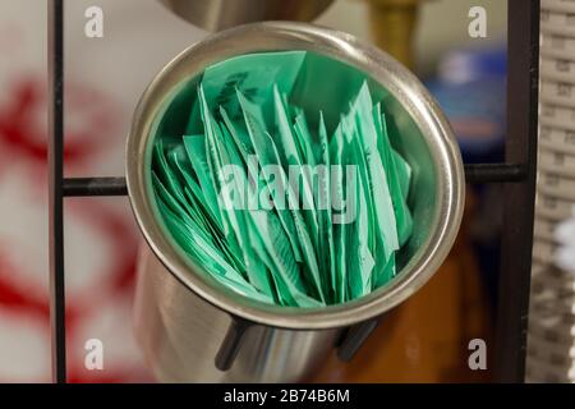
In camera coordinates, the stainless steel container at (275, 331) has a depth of fifty-four centimetres.
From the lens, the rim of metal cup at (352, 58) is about fifty-four centimetres away.
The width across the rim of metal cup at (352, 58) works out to twelve centimetres.
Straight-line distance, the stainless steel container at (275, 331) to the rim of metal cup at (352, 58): ten centimetres.
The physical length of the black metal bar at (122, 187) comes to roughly seventeen centimetres.
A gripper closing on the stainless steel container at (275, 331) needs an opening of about eleven centimetres.
